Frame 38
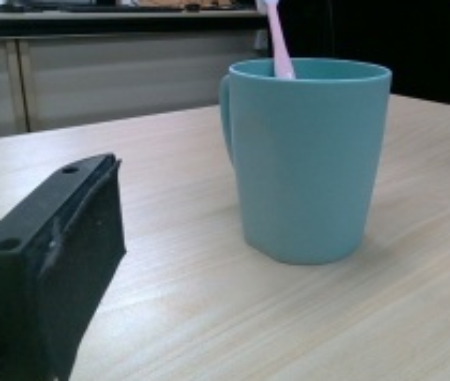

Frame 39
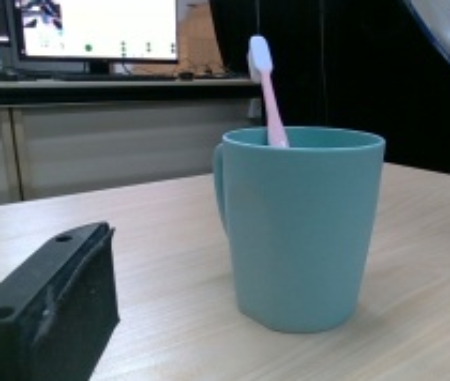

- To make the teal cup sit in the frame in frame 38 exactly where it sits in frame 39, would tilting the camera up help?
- yes
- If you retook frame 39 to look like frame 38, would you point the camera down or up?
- down
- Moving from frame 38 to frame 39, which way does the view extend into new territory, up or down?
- up
